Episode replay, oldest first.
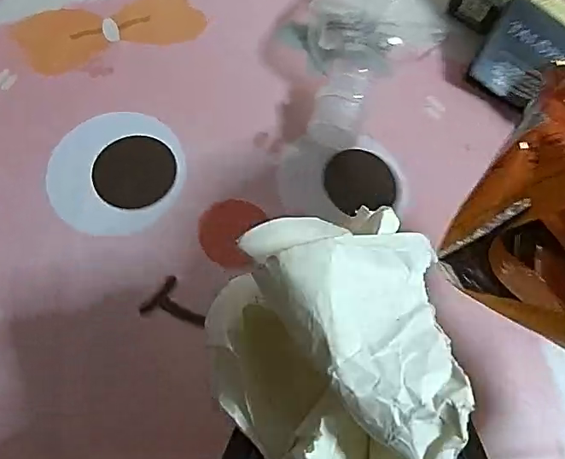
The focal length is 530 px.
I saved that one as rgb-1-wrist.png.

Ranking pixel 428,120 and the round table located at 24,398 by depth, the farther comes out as pixel 428,120.
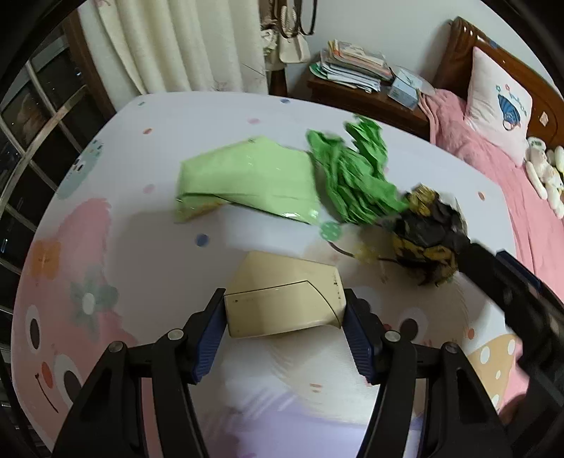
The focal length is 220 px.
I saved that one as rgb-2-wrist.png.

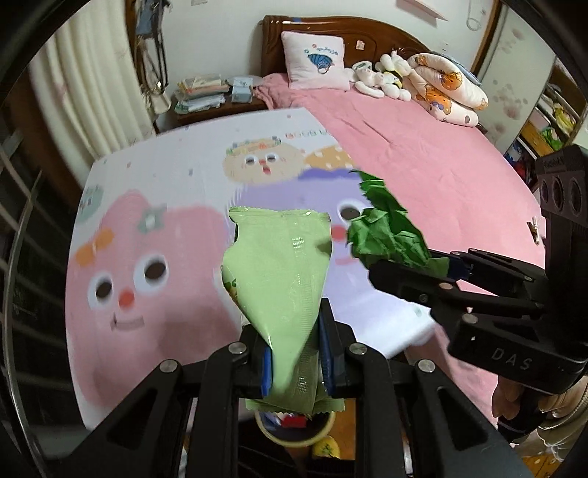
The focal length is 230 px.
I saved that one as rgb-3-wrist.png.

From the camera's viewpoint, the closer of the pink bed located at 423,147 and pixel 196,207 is pixel 196,207.
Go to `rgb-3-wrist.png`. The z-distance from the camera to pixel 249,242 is 11.1 centimetres.
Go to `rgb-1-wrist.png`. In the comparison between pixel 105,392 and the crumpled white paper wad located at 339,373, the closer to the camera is the crumpled white paper wad located at 339,373.
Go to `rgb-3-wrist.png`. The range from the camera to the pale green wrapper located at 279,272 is 10.5 centimetres.
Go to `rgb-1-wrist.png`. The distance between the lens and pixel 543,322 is 15.6 centimetres.
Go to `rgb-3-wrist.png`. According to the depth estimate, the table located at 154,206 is 36.9 centimetres from the camera.
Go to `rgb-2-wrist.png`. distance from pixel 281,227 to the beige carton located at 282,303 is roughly 7.6 centimetres
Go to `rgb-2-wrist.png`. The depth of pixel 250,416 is 11.0 centimetres.
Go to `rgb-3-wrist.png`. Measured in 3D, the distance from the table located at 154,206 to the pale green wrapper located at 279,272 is 37.9 centimetres.
